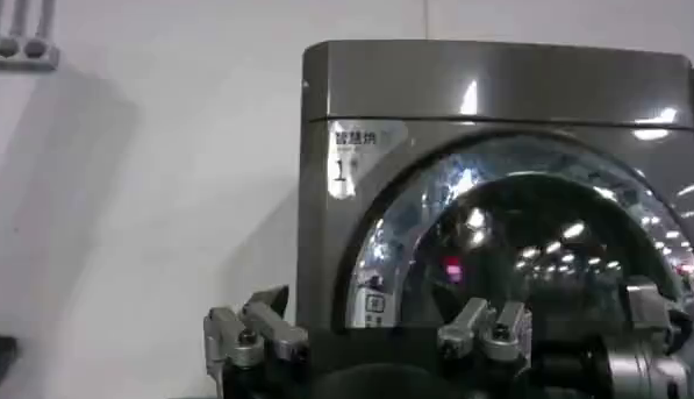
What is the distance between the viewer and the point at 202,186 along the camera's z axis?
128.5 centimetres

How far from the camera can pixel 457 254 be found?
60.6 centimetres

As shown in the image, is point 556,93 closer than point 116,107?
Yes

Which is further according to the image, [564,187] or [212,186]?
[212,186]

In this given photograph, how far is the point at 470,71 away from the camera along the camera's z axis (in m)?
0.593

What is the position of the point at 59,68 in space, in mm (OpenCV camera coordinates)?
(-1005, -459, 1341)

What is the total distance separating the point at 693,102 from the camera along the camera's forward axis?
636 millimetres

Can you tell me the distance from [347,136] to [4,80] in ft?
4.677

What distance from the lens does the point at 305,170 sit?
1.943ft

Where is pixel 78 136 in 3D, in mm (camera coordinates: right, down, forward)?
(-909, -212, 1293)

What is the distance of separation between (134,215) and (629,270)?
1.314 m

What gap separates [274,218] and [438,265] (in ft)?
2.580

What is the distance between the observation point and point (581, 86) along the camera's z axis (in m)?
0.607

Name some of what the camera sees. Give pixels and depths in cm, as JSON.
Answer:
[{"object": "door", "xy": [532, 265], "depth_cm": 61.8}]

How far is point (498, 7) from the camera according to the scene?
5.020ft

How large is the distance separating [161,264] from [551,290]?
110.9 cm

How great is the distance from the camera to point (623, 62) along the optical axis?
626 millimetres
